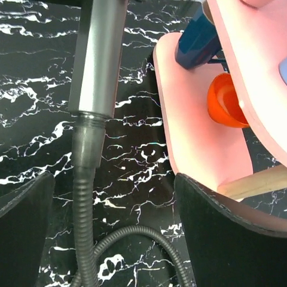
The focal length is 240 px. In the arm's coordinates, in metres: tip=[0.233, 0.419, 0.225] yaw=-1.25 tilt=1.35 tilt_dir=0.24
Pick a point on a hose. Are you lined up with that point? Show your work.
Hose: at (83, 227)
Where the gripper would land if lowered vertically: (65, 223)
Offset right in the picture ≈ -0.010 m (measured parallel to the ground, though from here the point appears right of the landing spot)
Offset up in the picture ≈ -0.028 m
Picture right, in the arm's axes = (cos(yaw), sin(yaw)) = (cos(-1.25), sin(-1.25)) = (0.315, -0.949)
Picture up, in the arm's axes = (-sin(yaw), cos(yaw)) = (0.949, 0.315)
Move = offset right × picture right + offset up × picture up = -0.010 × (0.315, -0.949) + (-0.028) × (0.949, 0.315) = (-0.030, 0.001) m
Target = tip + move = (0.233, 0.419) + (-0.030, 0.001) = (0.203, 0.420) m
Distance to move = √((-0.030)² + 0.001²) = 0.030 m
Lined up (within 0.02 m)? 0.030 ≥ 0.02, so no
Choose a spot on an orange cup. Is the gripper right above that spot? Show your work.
Orange cup: at (226, 101)
Where the gripper would land if lowered vertically: (65, 223)
Offset right in the picture ≈ 0.282 m
Offset up in the picture ≈ 0.229 m
Picture right, in the arm's axes = (cos(yaw), sin(yaw)) = (cos(-1.25), sin(-1.25)) = (0.315, -0.949)
Picture up, in the arm's axes = (-sin(yaw), cos(yaw)) = (0.949, 0.315)
Move = offset right × picture right + offset up × picture up = 0.282 × (0.315, -0.949) + 0.229 × (0.949, 0.315) = (0.306, -0.195) m
Target = tip + move = (0.233, 0.419) + (0.306, -0.195) = (0.539, 0.224) m
Distance to move = √(0.306² + (-0.195)²) = 0.363 m
Lined up (within 0.02 m)? 0.363 ≥ 0.02, so no
